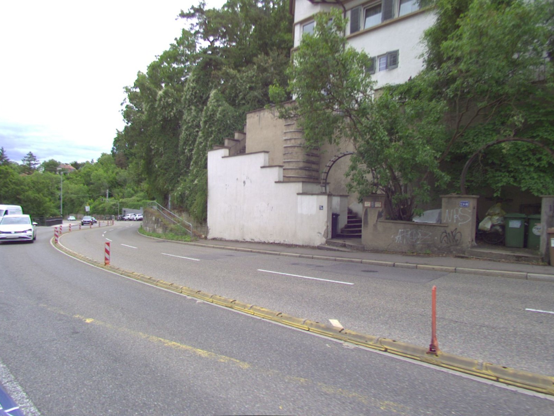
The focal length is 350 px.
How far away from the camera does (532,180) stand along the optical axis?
1021 cm

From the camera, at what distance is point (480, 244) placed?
434 inches

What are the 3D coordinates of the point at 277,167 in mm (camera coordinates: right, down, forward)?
(-13, -1801, 15966)

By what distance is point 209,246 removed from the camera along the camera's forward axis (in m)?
17.2

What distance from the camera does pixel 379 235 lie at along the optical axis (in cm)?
1225

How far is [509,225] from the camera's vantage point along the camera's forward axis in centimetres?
1136

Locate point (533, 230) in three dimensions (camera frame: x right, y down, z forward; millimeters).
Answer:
(7851, 662, 11062)

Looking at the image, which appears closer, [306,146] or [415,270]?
[415,270]

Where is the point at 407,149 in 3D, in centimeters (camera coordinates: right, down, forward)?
(394, -173, 1075)

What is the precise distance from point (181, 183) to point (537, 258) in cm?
2366

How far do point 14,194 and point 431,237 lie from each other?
220 feet

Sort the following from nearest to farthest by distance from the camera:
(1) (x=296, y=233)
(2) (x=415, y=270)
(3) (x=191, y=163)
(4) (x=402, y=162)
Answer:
1. (2) (x=415, y=270)
2. (4) (x=402, y=162)
3. (1) (x=296, y=233)
4. (3) (x=191, y=163)

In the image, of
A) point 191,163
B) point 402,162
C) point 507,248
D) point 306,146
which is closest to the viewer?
point 507,248

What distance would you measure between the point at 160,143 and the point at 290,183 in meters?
17.4

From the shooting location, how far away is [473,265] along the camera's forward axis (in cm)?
914

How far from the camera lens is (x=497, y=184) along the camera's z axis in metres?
10.6

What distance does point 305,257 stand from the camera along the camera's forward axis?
1242cm

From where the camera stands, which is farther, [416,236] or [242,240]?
[242,240]

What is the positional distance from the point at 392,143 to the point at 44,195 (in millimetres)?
63221

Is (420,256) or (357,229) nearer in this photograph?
(420,256)

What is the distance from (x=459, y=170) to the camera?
12.1 m

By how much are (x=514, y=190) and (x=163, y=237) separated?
19.5 metres

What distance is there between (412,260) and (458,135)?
3.79 m
